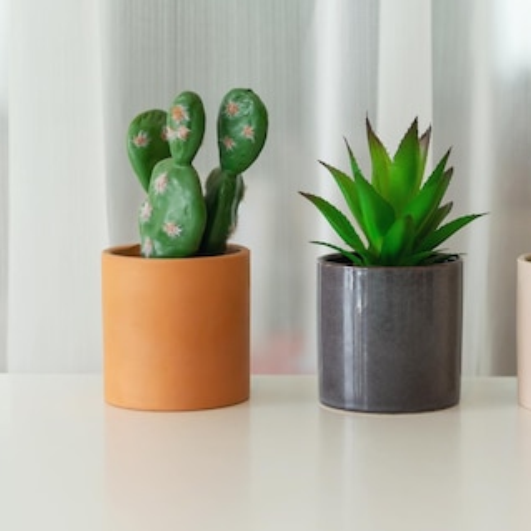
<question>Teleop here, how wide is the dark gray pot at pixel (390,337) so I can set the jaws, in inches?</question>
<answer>3.4 inches wide.</answer>
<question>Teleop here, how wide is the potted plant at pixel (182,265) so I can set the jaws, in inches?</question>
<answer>3.4 inches wide.</answer>
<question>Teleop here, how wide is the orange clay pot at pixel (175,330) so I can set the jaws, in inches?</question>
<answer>3.4 inches wide.</answer>
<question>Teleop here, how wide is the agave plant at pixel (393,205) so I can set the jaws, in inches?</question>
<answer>3.6 inches wide.</answer>
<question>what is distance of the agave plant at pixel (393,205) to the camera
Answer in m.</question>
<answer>I'd estimate 1.273 meters.</answer>
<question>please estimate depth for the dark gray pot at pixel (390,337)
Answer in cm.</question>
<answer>It's roughly 125.3 centimeters from the lens.</answer>
